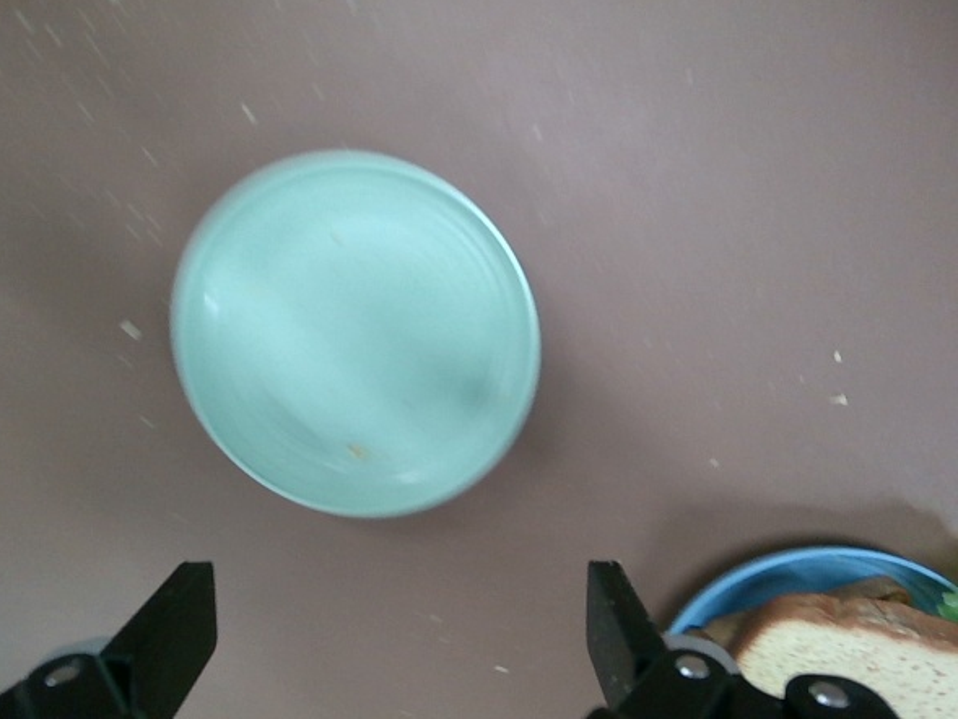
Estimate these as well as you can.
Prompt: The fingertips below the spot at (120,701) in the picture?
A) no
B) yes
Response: A)

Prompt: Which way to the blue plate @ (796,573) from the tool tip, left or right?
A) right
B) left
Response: A)

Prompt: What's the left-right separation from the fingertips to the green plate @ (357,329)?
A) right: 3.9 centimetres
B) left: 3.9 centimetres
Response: B)

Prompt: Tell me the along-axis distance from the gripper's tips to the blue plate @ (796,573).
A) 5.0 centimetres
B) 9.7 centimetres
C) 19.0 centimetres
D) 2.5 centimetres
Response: C)

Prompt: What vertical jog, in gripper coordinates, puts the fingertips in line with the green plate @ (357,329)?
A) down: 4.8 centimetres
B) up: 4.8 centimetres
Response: B)

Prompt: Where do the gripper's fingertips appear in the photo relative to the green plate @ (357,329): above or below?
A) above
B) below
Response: B)

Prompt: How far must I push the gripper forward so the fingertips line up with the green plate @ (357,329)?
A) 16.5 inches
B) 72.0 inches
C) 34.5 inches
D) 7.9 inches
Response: D)

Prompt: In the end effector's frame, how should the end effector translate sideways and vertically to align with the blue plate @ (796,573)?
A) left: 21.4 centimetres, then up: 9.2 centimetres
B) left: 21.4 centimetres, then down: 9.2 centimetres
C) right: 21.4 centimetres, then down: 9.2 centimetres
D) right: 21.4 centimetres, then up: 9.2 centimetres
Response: C)

